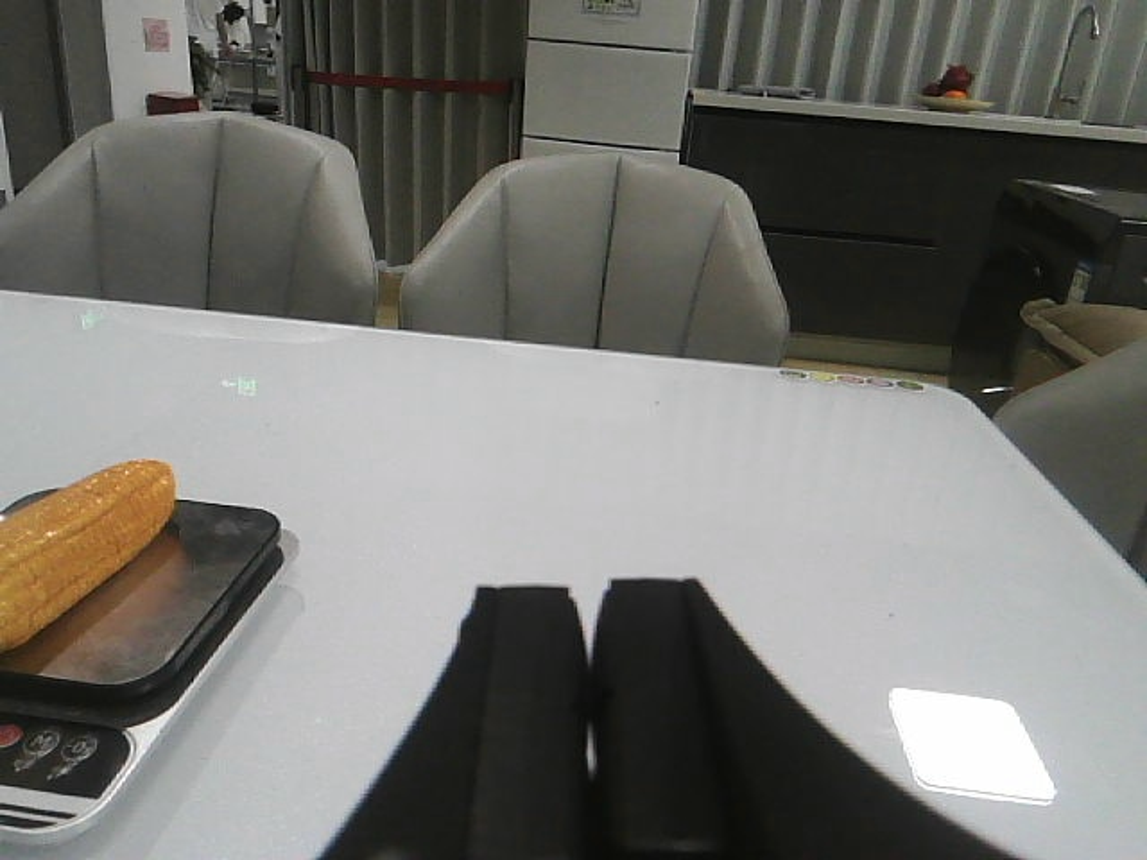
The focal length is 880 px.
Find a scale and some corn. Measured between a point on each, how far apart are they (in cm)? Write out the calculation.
Scale: pixel (97, 685), depth ≈ 33.5 cm
Corn: pixel (65, 541), depth ≈ 35.9 cm
Gap in the image plane ≈ 5.7 cm
Depth gap = 35.9 − 33.5 = 2.4 cm
Total distance = √(gap in the image plane² + depth gap²) = √(5.7² + 2.4²) = 6.2 cm
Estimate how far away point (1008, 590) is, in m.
0.520
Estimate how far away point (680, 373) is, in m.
0.839
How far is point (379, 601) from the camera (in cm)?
45.9
